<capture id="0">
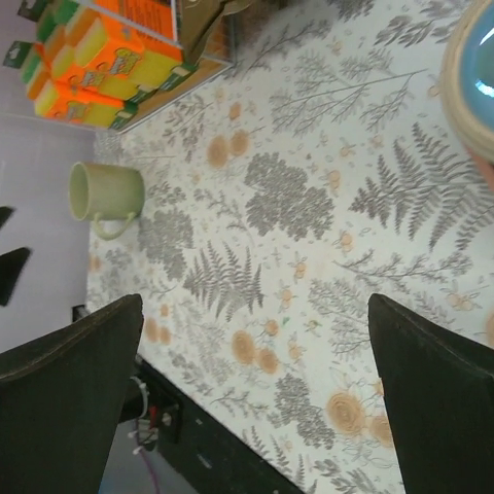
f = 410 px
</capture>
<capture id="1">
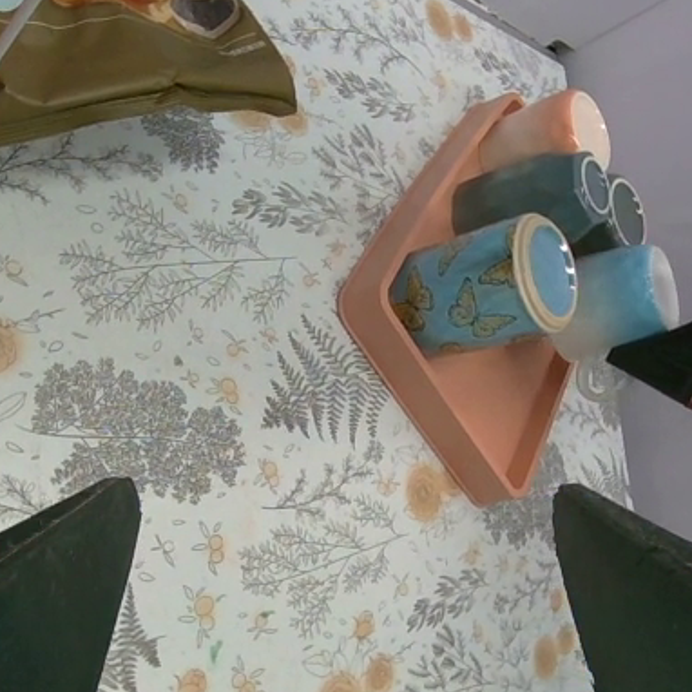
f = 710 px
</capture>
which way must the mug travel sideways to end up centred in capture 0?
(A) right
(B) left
A
